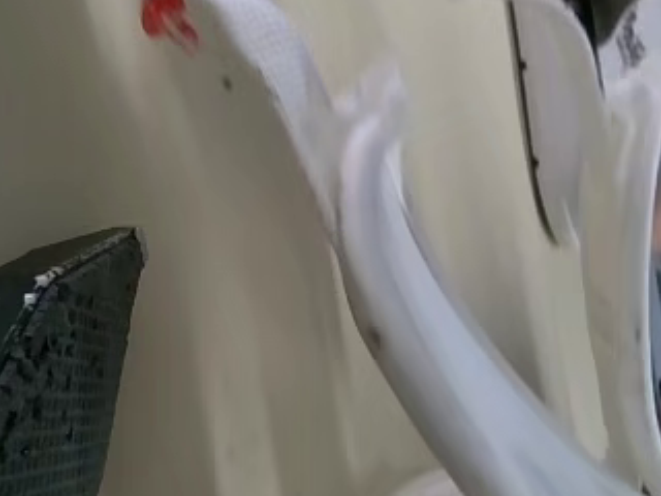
Q: quick q: the surface at (288, 333) under 9 cm from the cam?
A: No.
Q: I'd like the distance from the camera to the surface at (178, 104). In cm, please. Leave out the unit.
A: 12.5
Q: Between the surface at (65, 211) and the surface at (310, 437), what's the distance? In cm, please. Leave out the unit.
A: 6.5
